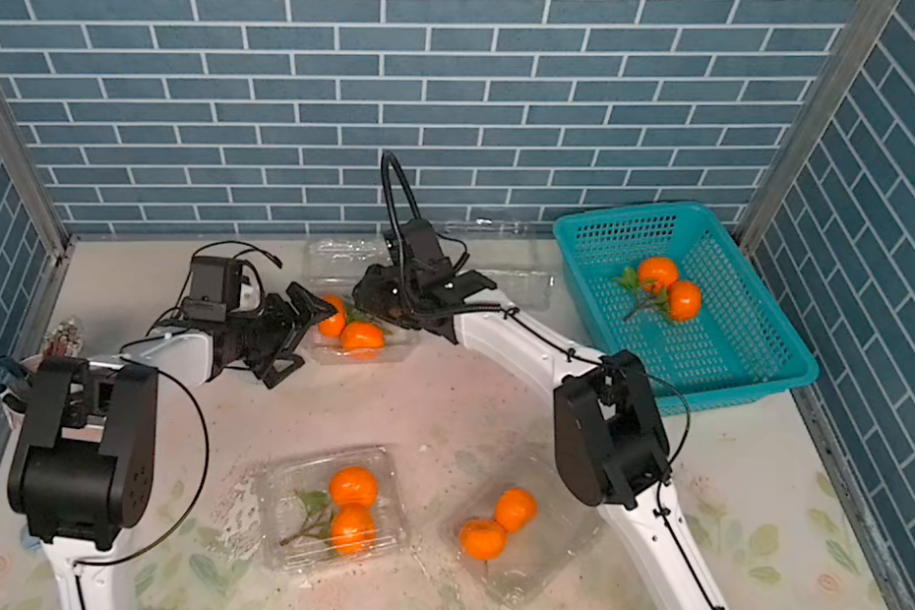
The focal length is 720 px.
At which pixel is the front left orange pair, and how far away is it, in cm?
(343, 516), 86.6 cm
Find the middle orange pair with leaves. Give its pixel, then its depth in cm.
(655, 274), 112.9 cm
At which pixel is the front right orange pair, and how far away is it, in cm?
(484, 539), 85.6 cm
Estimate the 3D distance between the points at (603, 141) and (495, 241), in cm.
25.5
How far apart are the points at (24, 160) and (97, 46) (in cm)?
24.1
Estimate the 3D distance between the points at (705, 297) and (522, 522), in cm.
49.1
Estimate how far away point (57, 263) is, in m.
1.263
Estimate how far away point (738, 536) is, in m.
0.912
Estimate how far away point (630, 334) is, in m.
1.111
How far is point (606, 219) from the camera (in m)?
1.145
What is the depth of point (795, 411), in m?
1.037
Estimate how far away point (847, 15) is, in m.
0.966
